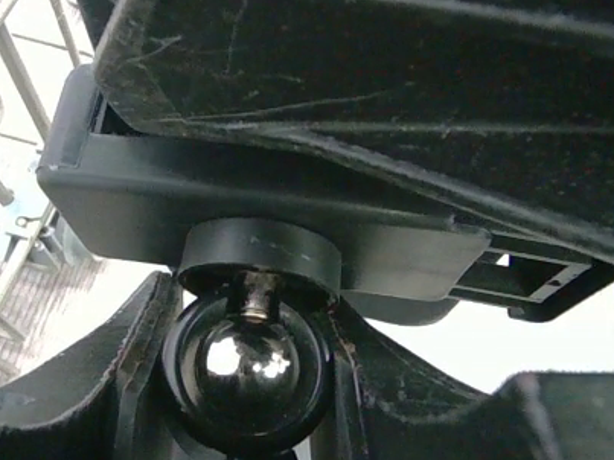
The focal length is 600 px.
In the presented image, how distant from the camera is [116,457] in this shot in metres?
0.077

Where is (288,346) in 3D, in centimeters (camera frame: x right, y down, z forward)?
(-0.3, 1.8, 9.5)

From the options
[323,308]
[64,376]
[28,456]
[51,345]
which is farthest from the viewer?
[51,345]

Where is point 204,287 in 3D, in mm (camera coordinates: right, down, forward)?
(-17, 10, 101)

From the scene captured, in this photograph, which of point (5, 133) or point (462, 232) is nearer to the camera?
point (462, 232)

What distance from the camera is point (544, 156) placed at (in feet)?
0.192

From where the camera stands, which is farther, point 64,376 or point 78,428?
point 64,376

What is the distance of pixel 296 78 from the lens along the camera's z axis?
0.199 feet

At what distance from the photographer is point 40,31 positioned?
1.078ft

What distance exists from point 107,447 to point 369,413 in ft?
0.106

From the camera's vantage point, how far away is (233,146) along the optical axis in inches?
3.74

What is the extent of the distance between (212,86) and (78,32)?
308mm

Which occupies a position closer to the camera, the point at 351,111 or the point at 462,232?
the point at 351,111

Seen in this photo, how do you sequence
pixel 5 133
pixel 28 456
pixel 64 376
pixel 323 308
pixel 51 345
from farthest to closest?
1. pixel 5 133
2. pixel 51 345
3. pixel 323 308
4. pixel 64 376
5. pixel 28 456

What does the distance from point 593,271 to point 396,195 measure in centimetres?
4.3

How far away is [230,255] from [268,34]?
4.3cm

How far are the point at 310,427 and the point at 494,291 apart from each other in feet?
0.157

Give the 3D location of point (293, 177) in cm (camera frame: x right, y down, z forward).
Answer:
(-0.2, -0.8, 9.2)

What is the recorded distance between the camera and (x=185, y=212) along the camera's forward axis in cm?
9.5

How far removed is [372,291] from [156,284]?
0.051m

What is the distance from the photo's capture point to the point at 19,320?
0.257 m

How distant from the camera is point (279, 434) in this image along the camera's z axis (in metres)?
0.093

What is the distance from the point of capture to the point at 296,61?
0.192ft
